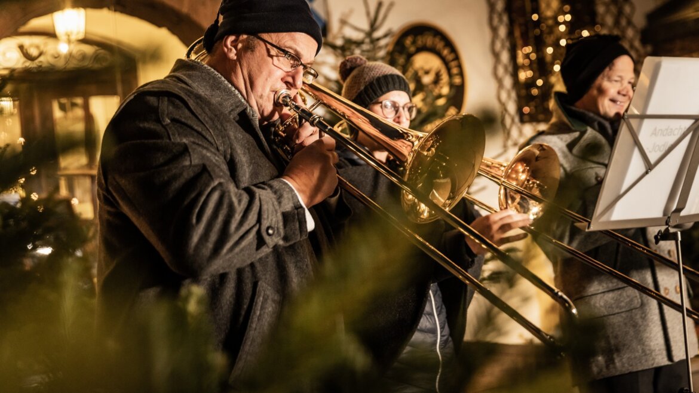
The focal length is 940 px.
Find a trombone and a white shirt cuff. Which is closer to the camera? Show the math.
Trombone: at (420, 181), depth: about 180.7 cm
White shirt cuff: at (305, 209), depth: about 141.7 cm
Compare the depths: 141.7 < 180.7
Answer: white shirt cuff
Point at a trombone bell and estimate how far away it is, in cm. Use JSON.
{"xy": [444, 165], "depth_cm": 178.1}
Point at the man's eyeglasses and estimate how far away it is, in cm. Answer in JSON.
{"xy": [291, 62], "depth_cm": 165.6}
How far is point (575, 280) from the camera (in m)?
2.17
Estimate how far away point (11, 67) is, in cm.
95.7
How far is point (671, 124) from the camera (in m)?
1.64
